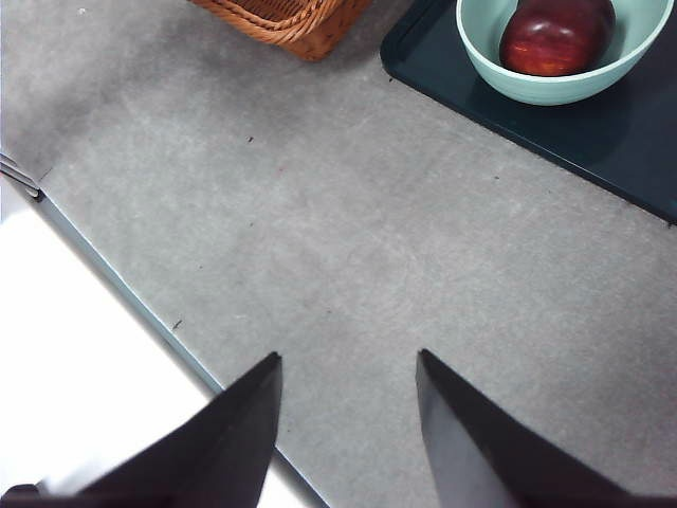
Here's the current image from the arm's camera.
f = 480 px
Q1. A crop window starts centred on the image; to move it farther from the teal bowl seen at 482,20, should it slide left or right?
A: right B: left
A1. B

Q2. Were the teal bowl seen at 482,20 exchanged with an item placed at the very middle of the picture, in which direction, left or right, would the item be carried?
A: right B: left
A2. A

